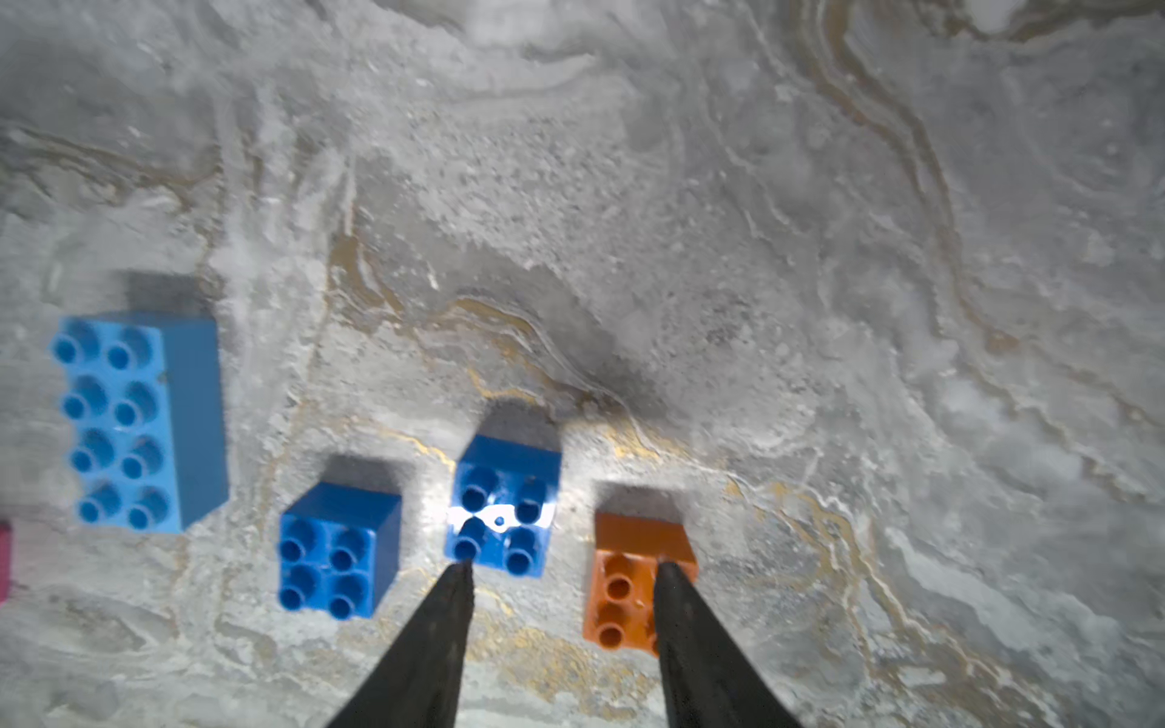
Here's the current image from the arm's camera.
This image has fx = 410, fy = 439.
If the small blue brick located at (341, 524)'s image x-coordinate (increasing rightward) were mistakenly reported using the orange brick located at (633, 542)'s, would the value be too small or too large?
too large
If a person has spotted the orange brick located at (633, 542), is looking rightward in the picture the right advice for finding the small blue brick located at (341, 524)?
no
